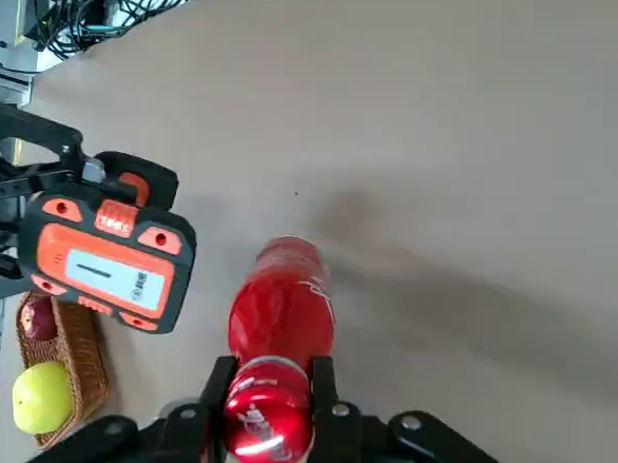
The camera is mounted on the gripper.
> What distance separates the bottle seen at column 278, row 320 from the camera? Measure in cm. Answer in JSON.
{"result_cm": 16.2}
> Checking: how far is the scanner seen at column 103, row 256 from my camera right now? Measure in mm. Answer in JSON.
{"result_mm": 228}
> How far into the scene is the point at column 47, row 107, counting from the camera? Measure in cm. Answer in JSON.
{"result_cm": 92.8}
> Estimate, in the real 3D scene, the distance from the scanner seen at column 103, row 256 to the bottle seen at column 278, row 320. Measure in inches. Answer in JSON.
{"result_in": 4.9}
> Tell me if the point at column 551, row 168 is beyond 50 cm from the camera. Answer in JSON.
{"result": false}
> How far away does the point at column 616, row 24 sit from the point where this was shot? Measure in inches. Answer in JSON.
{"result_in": 11.4}
